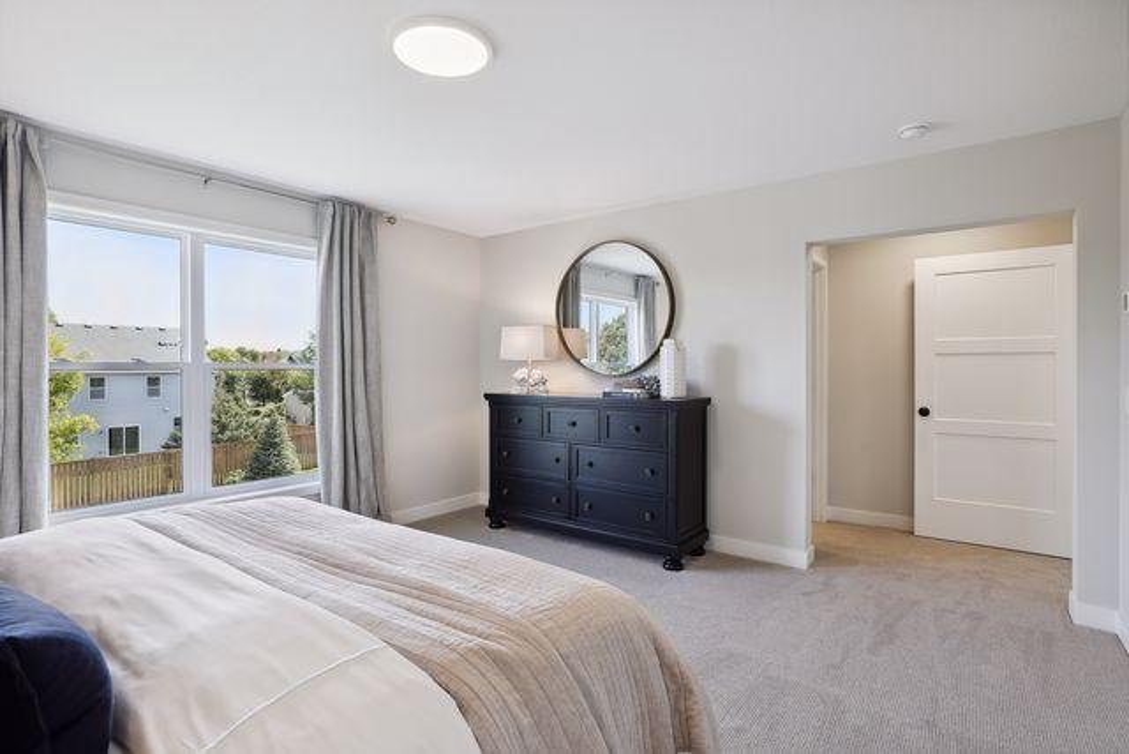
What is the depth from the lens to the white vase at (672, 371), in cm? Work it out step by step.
Edges: (669, 338), (673, 398)
Actual size across the line of sight ≈ 39.8 cm
Size in pixels = √((673 − 669)² + (398 − 338)²) = 60 px
Focal length ≈ 570 px
Depth = focal length × actual size / size in pixels = 570 × 39.8 / 60 = 378.1 cm
